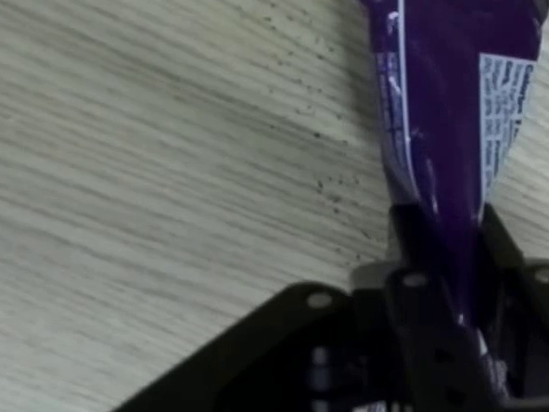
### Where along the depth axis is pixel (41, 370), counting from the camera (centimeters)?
I'd estimate 19.9 cm.

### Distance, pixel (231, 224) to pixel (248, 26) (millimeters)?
53 mm

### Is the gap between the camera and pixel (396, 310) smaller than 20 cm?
yep

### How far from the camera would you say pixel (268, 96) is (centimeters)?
I'd estimate 17.5 cm.

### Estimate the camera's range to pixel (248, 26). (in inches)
Close to 6.6 in.

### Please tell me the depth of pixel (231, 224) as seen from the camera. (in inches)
Pixel (231, 224) sits about 7.3 in away.

